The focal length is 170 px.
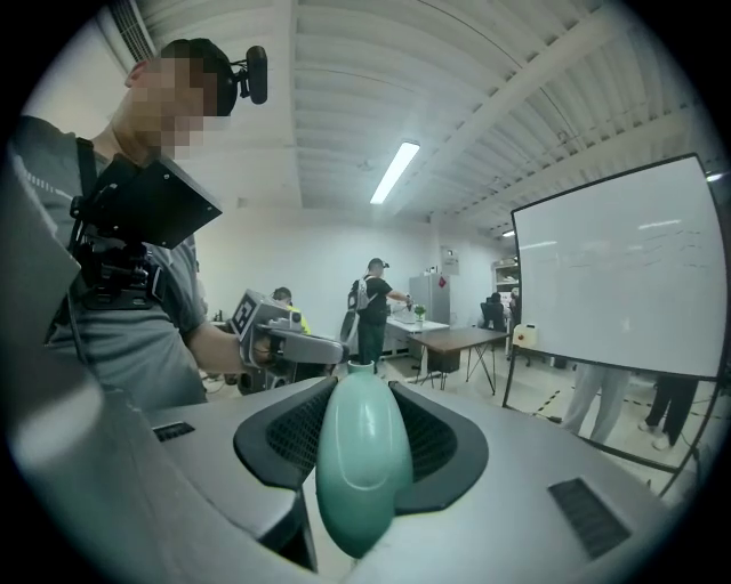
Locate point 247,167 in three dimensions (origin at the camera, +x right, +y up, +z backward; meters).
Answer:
(-1.879, 2.011, -2.137)

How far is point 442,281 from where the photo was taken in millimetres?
3341

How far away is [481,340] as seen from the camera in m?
1.621

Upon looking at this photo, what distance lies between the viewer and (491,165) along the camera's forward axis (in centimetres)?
207.1

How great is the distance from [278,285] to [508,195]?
192.57 inches

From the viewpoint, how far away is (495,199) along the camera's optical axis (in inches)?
112.77

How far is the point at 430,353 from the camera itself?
2.661 m

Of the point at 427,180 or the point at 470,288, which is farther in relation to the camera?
the point at 470,288

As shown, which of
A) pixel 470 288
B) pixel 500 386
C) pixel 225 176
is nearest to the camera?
pixel 500 386

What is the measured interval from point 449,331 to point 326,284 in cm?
232.2

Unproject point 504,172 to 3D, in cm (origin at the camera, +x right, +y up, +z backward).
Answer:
(244.4, 204.4, -214.3)

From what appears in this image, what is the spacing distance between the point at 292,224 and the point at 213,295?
85.34 inches

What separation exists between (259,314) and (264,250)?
3484mm

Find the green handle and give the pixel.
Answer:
[362,469]

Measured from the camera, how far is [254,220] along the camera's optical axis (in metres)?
3.039

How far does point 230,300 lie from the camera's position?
287.6 cm

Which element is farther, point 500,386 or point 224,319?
point 224,319

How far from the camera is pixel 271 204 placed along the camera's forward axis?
313.9cm
